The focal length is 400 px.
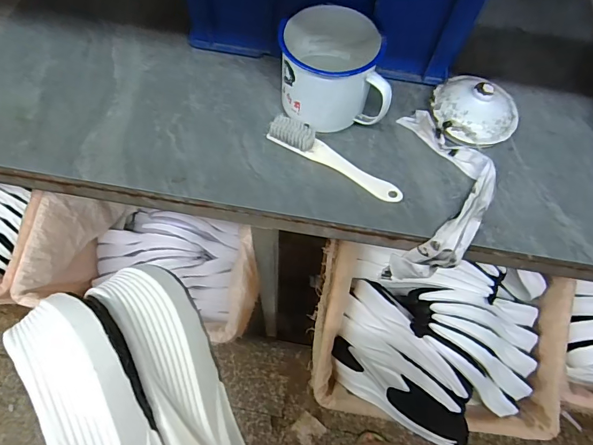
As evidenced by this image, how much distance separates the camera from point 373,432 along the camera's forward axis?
119.2 cm

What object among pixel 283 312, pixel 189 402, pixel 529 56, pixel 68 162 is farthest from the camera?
pixel 283 312

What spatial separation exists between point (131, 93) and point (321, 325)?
547 mm

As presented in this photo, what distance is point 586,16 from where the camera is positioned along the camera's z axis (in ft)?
1.949

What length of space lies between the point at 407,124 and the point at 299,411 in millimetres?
972

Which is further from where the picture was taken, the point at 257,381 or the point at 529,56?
the point at 257,381

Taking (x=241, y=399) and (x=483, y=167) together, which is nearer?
(x=483, y=167)

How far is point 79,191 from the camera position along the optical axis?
1.473ft

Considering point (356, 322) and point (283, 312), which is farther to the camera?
point (283, 312)

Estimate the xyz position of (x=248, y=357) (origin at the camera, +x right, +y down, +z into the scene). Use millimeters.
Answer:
(-153, 428, 1280)

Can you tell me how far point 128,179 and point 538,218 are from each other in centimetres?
44.1

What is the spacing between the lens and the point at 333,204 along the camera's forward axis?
43.1cm

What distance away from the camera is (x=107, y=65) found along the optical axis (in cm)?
50.4

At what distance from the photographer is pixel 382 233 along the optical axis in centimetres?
42.5

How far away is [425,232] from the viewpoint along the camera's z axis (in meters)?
0.416

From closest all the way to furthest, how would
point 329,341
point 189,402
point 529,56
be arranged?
1. point 189,402
2. point 529,56
3. point 329,341

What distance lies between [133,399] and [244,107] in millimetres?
369

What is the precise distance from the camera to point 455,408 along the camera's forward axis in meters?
0.705

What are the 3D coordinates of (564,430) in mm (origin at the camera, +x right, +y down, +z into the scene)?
(826, 642, 1243)

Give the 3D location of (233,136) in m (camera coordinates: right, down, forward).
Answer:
(-0.073, -0.100, 0.465)

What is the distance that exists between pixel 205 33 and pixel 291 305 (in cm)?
87.2

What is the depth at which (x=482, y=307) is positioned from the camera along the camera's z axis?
0.757m

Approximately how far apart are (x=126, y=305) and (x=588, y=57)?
0.651 meters
